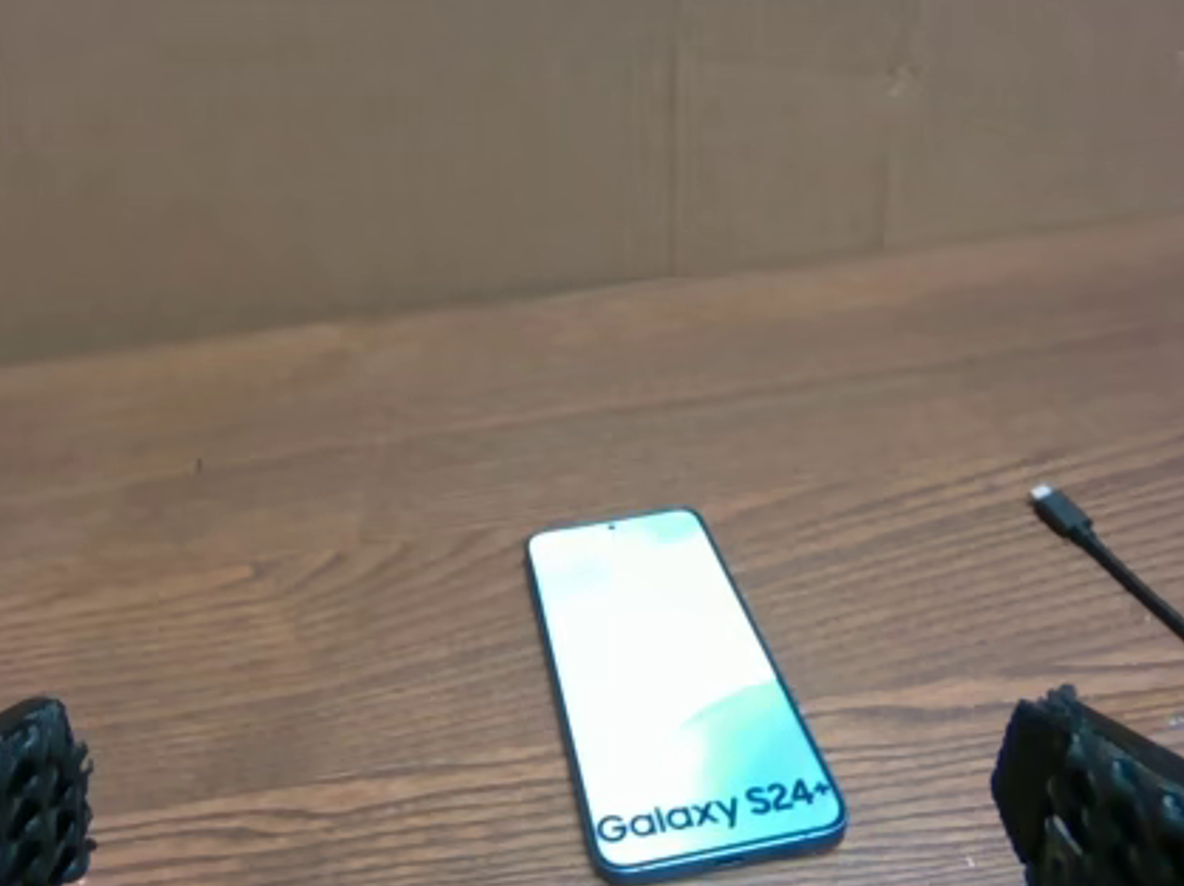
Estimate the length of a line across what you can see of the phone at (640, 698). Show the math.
Real size ~ 7.3 cm
Edges: (562, 715), (773, 670)
Apparent size = sqrt((773 - 562)**2 + (715 - 670)**2) = 216 px
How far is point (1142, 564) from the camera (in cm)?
35.0
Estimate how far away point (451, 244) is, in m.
0.62
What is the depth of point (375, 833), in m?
0.28
